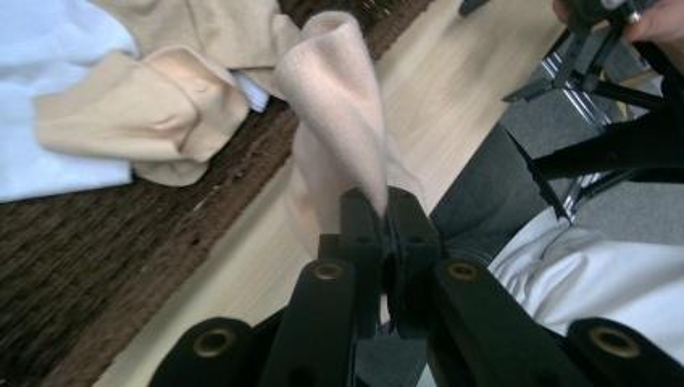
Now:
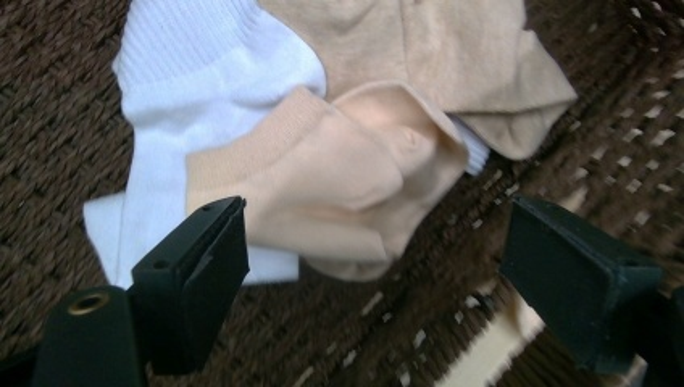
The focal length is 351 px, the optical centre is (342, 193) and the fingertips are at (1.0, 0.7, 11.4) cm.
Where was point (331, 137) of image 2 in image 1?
[139, 82]
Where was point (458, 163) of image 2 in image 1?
[244, 102]
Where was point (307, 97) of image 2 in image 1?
[119, 56]
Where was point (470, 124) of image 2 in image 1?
[250, 77]
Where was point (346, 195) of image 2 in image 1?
[152, 119]
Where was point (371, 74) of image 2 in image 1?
[170, 43]
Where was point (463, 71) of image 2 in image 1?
[238, 41]
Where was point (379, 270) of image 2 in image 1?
[195, 176]
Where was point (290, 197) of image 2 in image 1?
[111, 121]
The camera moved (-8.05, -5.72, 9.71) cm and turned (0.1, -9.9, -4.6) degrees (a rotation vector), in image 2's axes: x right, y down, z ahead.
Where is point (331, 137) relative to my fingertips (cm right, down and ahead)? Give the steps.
Same point in image 1: (139, 82)
Lens distortion: small
Corrected for the turn = (139, 82) rotated by (-0.1, 9.9, 4.6) degrees = (222, 79)
Disparity in x = 222 - 331 = -109 px
Pixels from centre = 222 - 342 = -120 px
Depth = (focal length * move right - pixels from centre * move ahead) / disparity = (351 * (-8.05) - (-120) * 9.71) / (-109) = (-2825.55 - (-1165.2)) / (-109) = -1660.35 / (-109) = 15.2 cm
Right of the camera = (x - centre x) * depth / focal length = (331 - 342) * 15.2 / 351 = -0.5 cm
Down from the camera = (y - centre y) * depth / focal length = (137 - 193) * 15.2 / 351 = -2.4 cm
From the fingertips = (right, down, depth) - fingertips = (-0.5, -2.4, 15.2) - (1.0, 0.7, 11.4) = (-1.5, -3.1, 3.8) cm
If I closed now, would that point be between the fingertips? no
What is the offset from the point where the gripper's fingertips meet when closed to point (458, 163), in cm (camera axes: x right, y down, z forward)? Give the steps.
Same point in image 1: (244, 102)
Lens distortion: small
Corrected for the turn = (244, 102) rotated by (-0.1, 9.9, 4.6) degrees = (314, 100)
Disparity in x = 314 - 458 = -144 px
Pixels from centre = 314 - 342 = -28 px
Depth = (focal length * move right - pixels from centre * move ahead) / disparity = (351 * (-8.05) - (-28) * 9.71) / (-144) = (-2825.55 - (-271.88)) / (-144) = -2553.67 / (-144) = 17.7 cm
Right of the camera = (x - centre x) * depth / focal length = (458 - 342) * 17.7 / 351 = 5.8 cm
Down from the camera = (y - centre y) * depth / focal length = (163 - 193) * 17.7 / 351 = -1.5 cm
From the fingertips = (right, down, depth) - fingertips = (5.8, -1.5, 17.7) - (1.0, 0.7, 11.4) = (4.8, -2.2, 6.3) cm
If I closed now, would that point be between the fingertips? no
